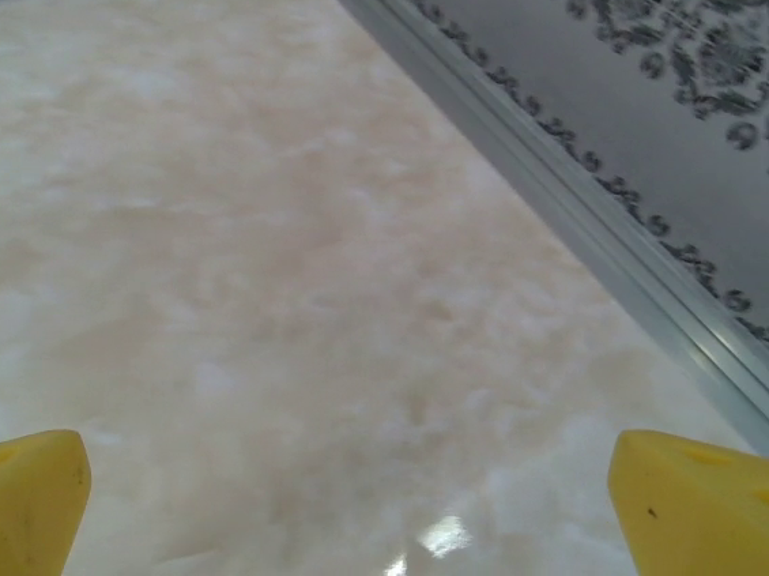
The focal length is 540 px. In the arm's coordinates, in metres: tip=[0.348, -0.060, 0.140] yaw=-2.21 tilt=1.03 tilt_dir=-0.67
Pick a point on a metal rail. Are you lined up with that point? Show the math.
Metal rail: at (551, 181)
Spot straight below the gripper: (330, 536)
Error right in the picture ≈ 0.125 m
Error up in the picture ≈ 0.182 m
Picture right, in the arm's axes = (cos(yaw), sin(yaw)) = (cos(-2.21), sin(-2.21)) = (-0.597, -0.803)
Picture up, in the arm's axes = (-sin(yaw), cos(yaw)) = (0.803, -0.597)
Move = error right · picture right + error up · picture up = 0.125 · (-0.597, -0.803) + 0.182 · (0.803, -0.597) = (0.072, -0.209) m
Goal = tip + move = (0.348, -0.060) + (0.072, -0.209) = (0.420, -0.269) m
Length of the move = √(0.072² + (-0.209)²) = 0.221 m
Lined up (within 0.02 m)? 0.221 ≥ 0.02, so no
